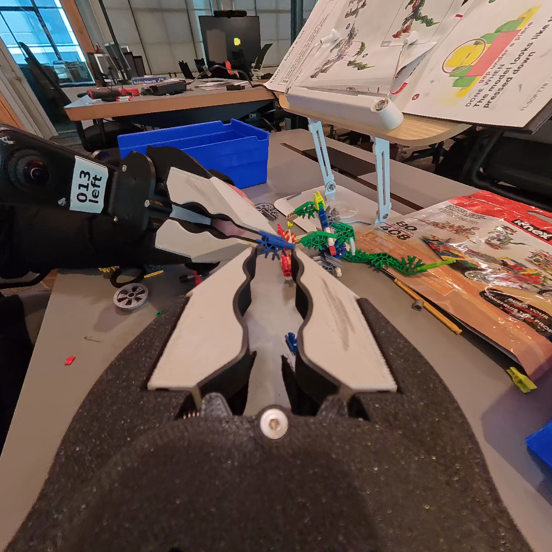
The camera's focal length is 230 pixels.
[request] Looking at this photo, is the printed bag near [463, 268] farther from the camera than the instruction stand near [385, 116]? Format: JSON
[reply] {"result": true}
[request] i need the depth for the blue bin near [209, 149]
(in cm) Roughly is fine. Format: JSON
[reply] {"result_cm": 44}
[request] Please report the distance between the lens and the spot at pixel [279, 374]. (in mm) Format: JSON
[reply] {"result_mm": 217}
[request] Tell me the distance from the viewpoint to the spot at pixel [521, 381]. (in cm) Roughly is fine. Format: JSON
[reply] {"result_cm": 20}
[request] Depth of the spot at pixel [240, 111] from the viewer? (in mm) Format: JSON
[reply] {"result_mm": 850}
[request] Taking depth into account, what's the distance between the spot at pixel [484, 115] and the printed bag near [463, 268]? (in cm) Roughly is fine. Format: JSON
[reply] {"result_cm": 18}
